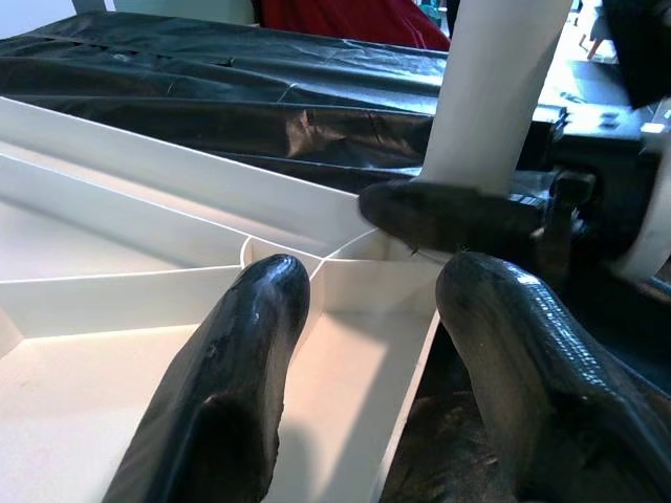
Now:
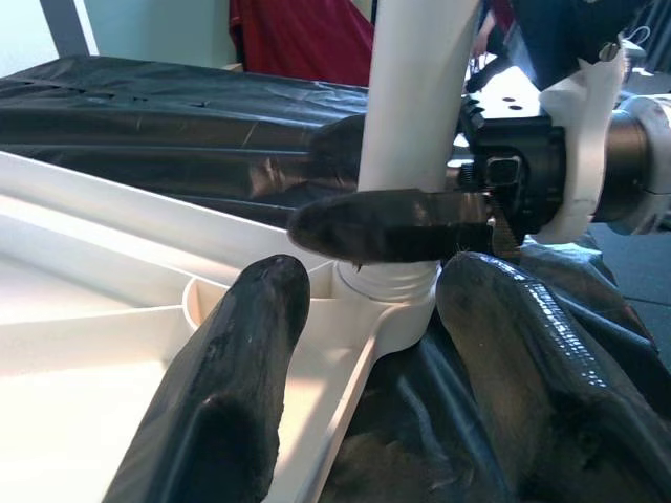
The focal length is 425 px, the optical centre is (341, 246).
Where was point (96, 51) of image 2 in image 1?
[113, 7]
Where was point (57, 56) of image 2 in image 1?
[74, 12]
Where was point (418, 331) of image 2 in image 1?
hidden
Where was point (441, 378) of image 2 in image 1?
hidden
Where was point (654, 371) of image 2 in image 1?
out of view
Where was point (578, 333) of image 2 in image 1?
on the gripper
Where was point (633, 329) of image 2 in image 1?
out of view
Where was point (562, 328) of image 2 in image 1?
on the gripper
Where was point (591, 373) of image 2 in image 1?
on the gripper
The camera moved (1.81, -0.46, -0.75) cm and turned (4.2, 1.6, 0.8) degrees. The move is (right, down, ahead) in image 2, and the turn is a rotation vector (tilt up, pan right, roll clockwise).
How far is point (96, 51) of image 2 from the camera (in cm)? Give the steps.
Same point in image 1: (113, 7)
Lens distortion: small
Corrected for the turn = (113, 7) rotated by (-4.2, -1.6, -0.8) degrees = (103, 46)
Disparity in x = 103 - 96 = 7 px, too small to triangulate
Depth ≈ 77.9 cm
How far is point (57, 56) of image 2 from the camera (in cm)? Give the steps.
Same point in image 1: (74, 12)
Lens distortion: small
Corrected for the turn = (74, 12) rotated by (-4.2, -1.6, -0.8) degrees = (64, 51)
Disparity in x = 64 - 57 = 7 px, too small to triangulate
Depth ≈ 70.8 cm
